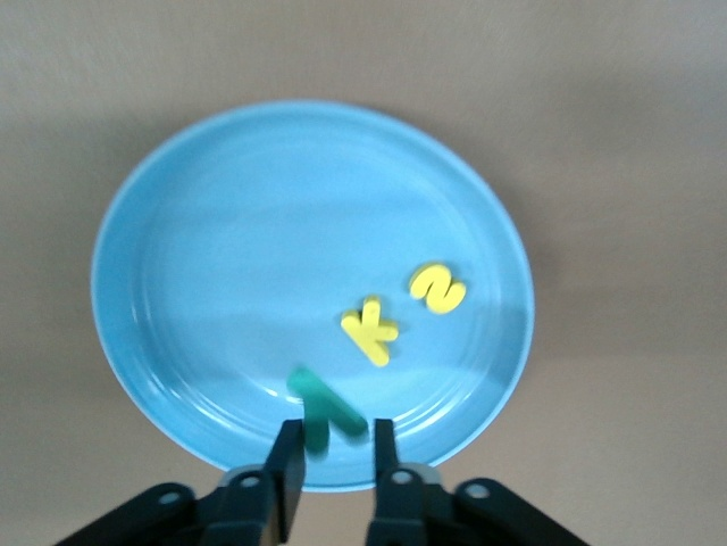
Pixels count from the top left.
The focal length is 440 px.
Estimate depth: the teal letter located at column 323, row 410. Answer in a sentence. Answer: The distance from the camera to the teal letter located at column 323, row 410 is 14.2 centimetres.
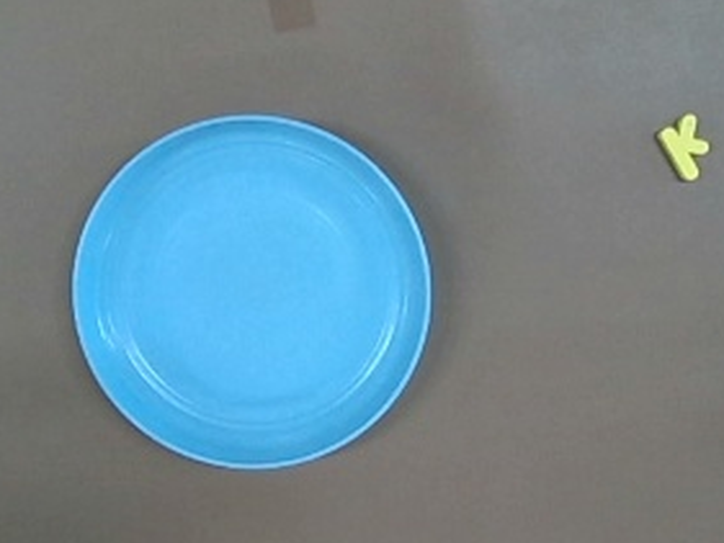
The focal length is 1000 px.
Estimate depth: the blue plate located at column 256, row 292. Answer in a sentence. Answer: The distance from the camera to the blue plate located at column 256, row 292 is 56.9 centimetres.
